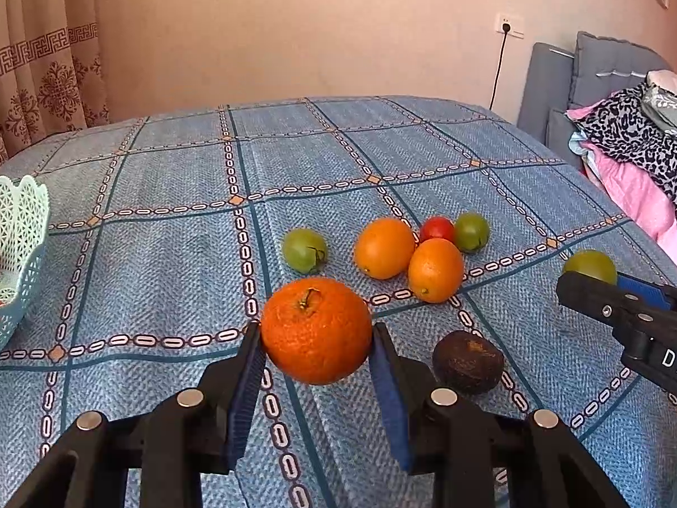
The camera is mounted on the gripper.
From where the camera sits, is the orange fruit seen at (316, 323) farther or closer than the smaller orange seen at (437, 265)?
Closer

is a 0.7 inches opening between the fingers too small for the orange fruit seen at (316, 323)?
Yes

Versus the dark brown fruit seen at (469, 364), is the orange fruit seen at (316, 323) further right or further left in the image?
Left

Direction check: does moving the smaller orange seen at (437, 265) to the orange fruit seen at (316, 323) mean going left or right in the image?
Left

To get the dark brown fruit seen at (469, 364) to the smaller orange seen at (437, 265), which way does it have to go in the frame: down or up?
Up

